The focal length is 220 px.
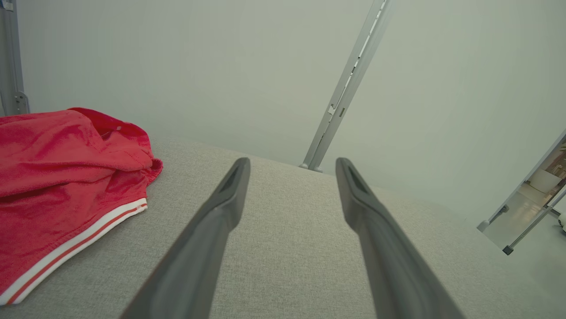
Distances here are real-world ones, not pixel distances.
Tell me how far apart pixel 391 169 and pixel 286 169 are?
615 millimetres

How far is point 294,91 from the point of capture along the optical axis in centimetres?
73.5

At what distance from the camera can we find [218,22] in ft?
2.033

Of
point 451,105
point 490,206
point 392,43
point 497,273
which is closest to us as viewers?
point 497,273

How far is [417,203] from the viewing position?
60.6 centimetres

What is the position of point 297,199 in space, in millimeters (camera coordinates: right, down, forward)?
(30, 88, 404)

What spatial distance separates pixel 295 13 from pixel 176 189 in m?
0.595

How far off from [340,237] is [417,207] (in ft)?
1.169

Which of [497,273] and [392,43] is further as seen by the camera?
[392,43]

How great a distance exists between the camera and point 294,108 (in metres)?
0.763

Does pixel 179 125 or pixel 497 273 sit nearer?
pixel 497 273

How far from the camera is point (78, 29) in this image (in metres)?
0.579

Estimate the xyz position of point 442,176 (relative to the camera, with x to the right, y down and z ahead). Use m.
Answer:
(0.739, 0.108, 0.971)

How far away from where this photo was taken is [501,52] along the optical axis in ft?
2.439

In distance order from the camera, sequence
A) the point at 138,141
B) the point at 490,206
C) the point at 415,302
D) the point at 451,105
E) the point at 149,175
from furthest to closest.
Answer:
1. the point at 490,206
2. the point at 451,105
3. the point at 138,141
4. the point at 149,175
5. the point at 415,302

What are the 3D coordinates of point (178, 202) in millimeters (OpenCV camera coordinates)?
(-147, 71, 305)

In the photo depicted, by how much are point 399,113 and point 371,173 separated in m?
0.269

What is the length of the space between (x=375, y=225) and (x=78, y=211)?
258mm

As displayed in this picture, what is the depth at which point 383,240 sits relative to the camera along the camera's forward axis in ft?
0.219

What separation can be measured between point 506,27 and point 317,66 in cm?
69.7

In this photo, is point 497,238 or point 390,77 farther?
point 497,238

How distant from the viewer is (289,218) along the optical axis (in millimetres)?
350

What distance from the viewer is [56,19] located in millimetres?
560
